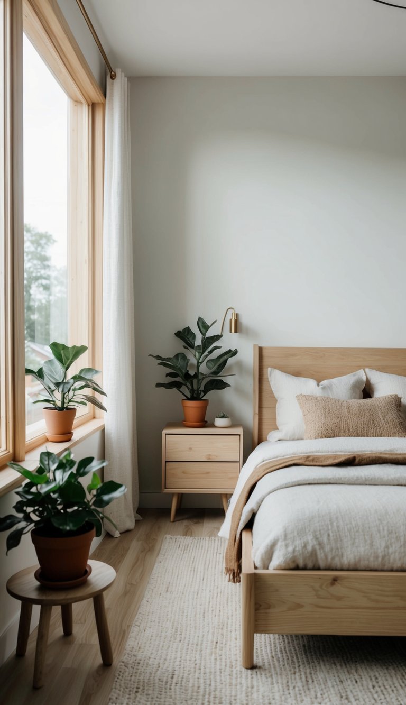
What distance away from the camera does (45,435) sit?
2449mm

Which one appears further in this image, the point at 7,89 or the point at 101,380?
the point at 101,380

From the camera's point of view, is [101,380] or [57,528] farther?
[101,380]

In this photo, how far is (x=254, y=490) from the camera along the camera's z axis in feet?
7.73

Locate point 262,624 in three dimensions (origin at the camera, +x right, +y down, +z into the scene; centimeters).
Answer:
(20, 90, 181)

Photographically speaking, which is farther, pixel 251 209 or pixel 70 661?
pixel 251 209

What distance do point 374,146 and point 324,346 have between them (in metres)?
1.36

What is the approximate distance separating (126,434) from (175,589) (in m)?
0.99

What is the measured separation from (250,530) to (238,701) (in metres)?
0.66

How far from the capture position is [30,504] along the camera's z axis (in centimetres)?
165

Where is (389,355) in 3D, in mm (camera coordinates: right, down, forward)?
(1215, 17, 3574)

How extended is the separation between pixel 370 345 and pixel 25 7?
2690mm

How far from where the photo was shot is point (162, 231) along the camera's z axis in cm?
368

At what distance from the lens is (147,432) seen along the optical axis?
146 inches

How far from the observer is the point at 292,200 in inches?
144

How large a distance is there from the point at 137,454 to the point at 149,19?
8.54 ft

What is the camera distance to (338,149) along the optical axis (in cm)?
365

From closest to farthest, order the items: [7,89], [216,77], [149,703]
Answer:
[149,703]
[7,89]
[216,77]

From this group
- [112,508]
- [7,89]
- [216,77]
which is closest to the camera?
[7,89]

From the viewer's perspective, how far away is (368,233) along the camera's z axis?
3.65 meters

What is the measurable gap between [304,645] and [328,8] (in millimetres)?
2995

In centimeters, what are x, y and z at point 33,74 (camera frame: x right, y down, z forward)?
(-75, -123, 243)

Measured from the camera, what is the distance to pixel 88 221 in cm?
321
